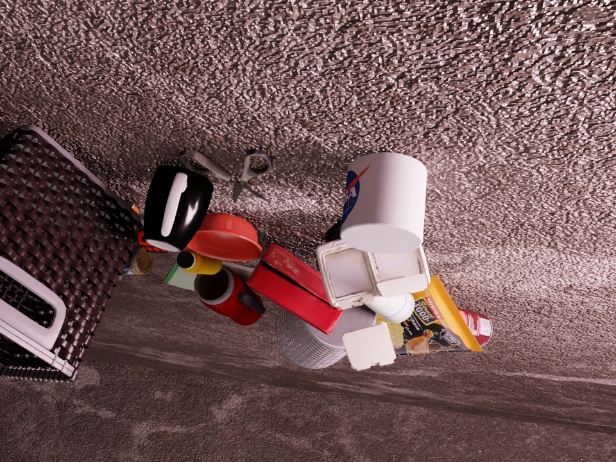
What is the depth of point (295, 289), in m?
0.910
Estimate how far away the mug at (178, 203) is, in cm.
77.9
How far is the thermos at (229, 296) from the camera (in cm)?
117.7
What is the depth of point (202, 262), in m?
1.013
